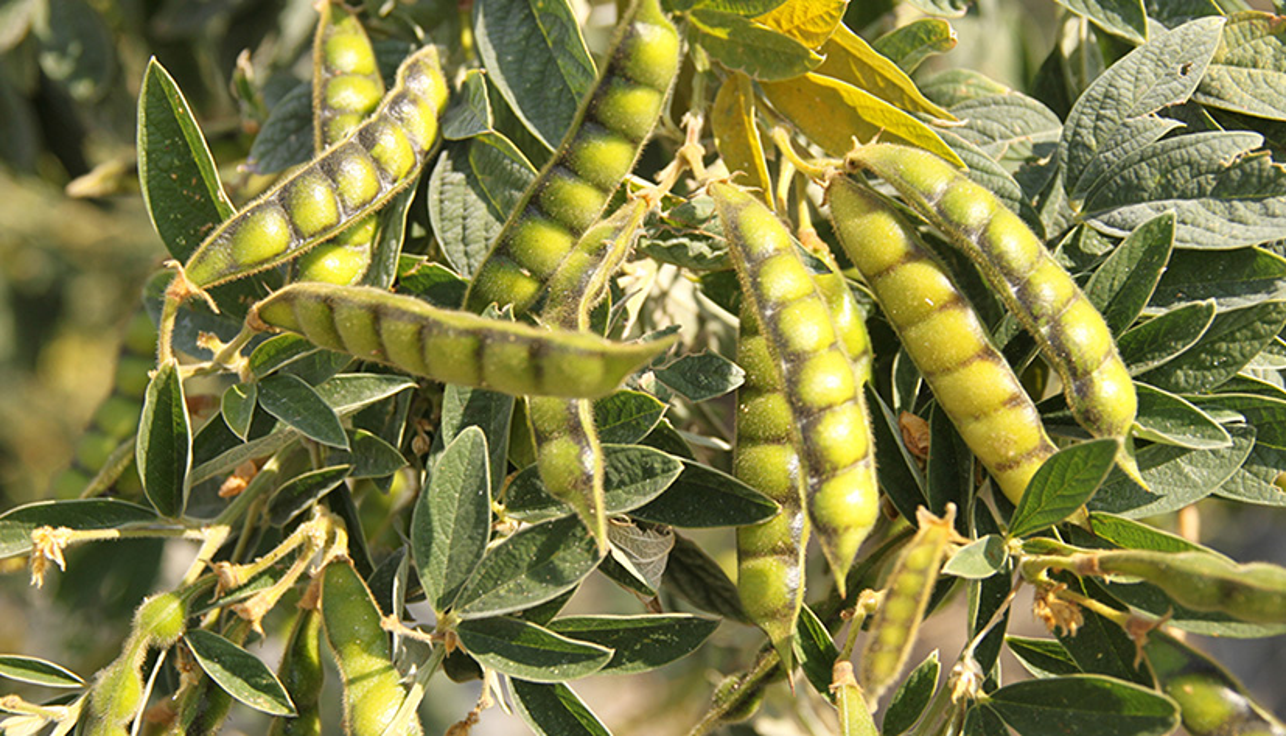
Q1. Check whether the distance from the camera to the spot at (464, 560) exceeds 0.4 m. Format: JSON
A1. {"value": false}

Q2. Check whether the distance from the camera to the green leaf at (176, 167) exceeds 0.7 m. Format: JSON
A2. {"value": false}

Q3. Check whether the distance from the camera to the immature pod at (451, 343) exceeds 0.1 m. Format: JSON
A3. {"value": true}

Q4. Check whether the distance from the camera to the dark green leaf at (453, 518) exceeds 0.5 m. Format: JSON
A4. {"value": false}

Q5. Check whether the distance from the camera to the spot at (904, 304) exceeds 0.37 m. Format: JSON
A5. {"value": false}

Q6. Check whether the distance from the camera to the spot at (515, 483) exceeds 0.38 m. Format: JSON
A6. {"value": false}

